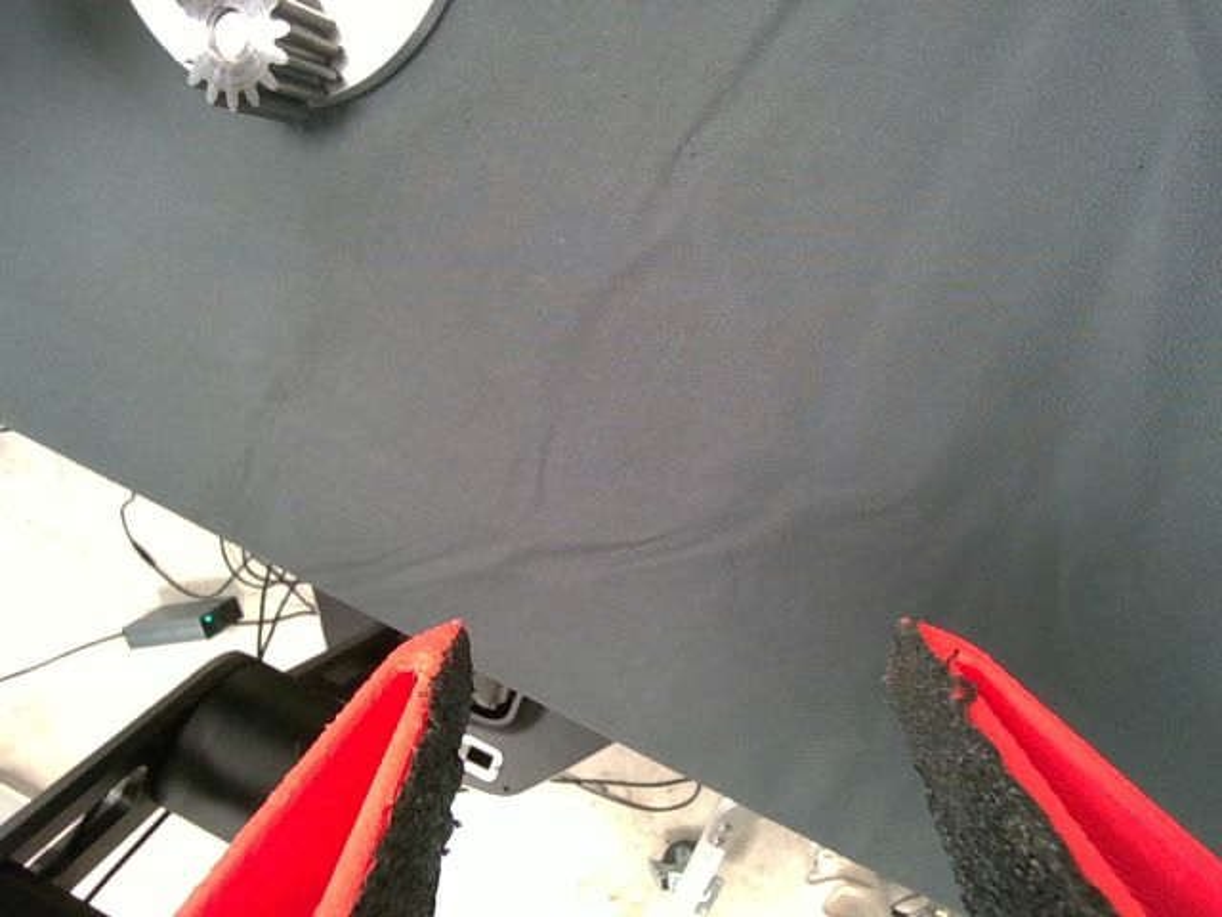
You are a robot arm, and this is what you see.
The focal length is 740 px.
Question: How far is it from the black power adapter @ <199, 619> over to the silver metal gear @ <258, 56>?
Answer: 1543 millimetres

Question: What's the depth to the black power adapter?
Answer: 1500 millimetres

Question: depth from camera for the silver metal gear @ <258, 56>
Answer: 221 millimetres

